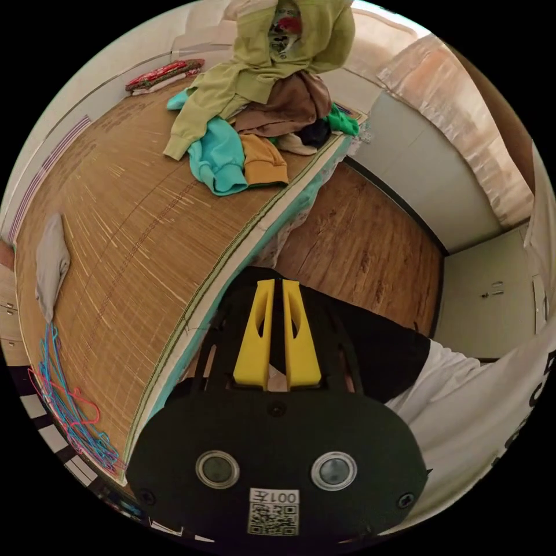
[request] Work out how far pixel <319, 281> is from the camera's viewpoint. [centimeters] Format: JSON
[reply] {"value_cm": 97.7}
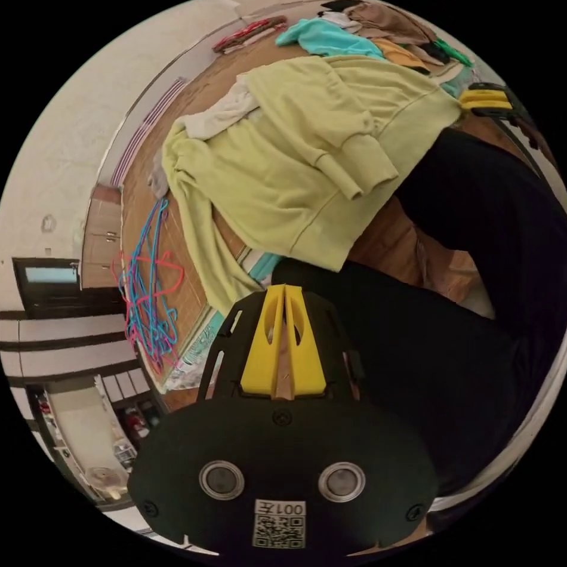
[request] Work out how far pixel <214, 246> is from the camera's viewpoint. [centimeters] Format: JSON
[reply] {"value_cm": 26.0}
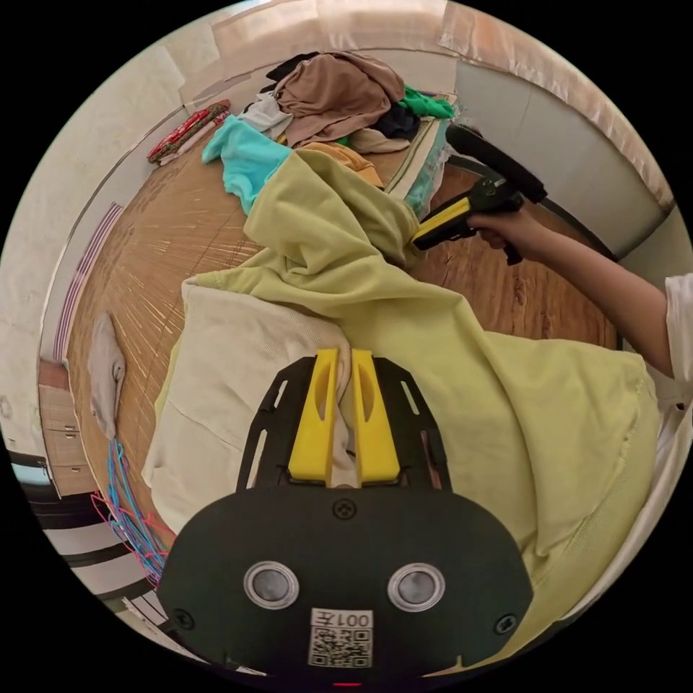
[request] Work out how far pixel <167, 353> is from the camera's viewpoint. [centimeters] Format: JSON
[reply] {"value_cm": 26.7}
